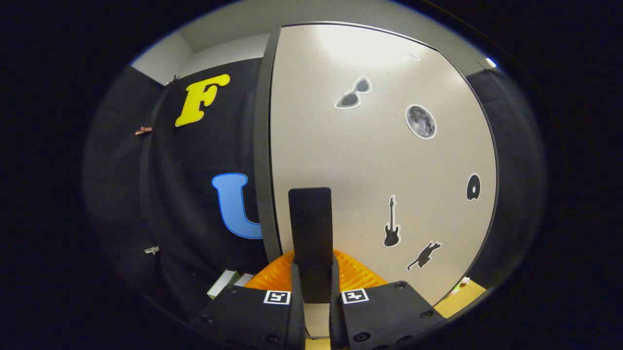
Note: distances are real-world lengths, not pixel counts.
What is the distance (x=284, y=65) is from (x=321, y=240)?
0.209m

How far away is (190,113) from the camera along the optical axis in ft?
1.691

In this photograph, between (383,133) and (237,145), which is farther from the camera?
(237,145)

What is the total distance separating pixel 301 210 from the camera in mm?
103

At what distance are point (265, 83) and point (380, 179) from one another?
0.168 meters

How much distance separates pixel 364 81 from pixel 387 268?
0.775 ft

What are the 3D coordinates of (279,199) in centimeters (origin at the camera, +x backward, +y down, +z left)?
(-13.8, 1.9, 3.3)

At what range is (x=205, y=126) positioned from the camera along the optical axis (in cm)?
54.0

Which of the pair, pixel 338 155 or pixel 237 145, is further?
pixel 237 145

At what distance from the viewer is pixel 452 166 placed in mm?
135

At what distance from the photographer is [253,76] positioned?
56.2 cm

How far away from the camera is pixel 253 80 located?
564mm

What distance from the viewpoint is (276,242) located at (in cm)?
13.6

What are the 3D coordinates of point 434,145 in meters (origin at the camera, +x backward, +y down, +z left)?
(-0.136, -0.046, -0.131)

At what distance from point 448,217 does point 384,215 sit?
93mm

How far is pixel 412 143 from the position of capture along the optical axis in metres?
0.136

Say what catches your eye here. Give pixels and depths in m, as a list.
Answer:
- round moon (421, 121): 0.135 m
- guitar (392, 223): 0.138 m
- dark flat handle (309, 228): 0.103 m
